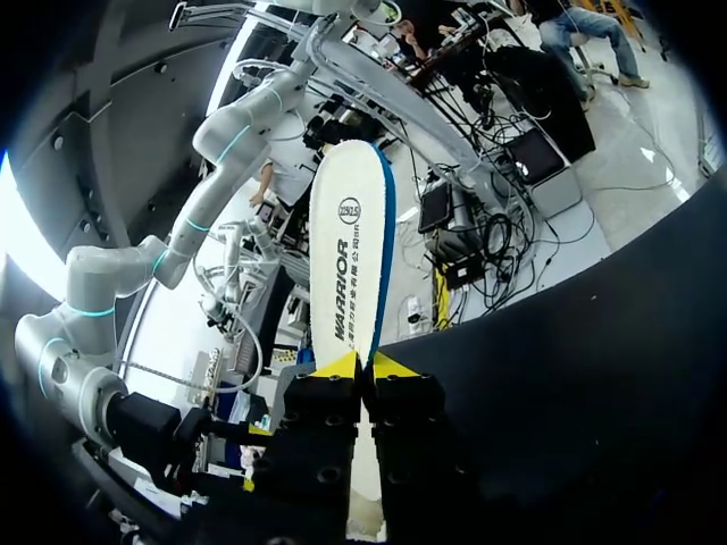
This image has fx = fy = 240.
how far is the insole at 347,256 from the surface at 301,254 in real life
(Unit: inches) Digits only.
80.4
The insole at 347,256 is how far from the camera (inches)? Digits only.
4.2
How far is the surface at 544,218 from where the picture was taken (inches)? Digits only.
32.0
What distance is the surface at 441,241 from the camera at (inches)? Digits only.
41.8
Where along the depth axis is the surface at 367,377, counting from the camera (inches)? Digits only.
4.0
What's the length of the vector from the surface at 322,303 to the surface at 498,200 (inches)? Digits only.
43.2
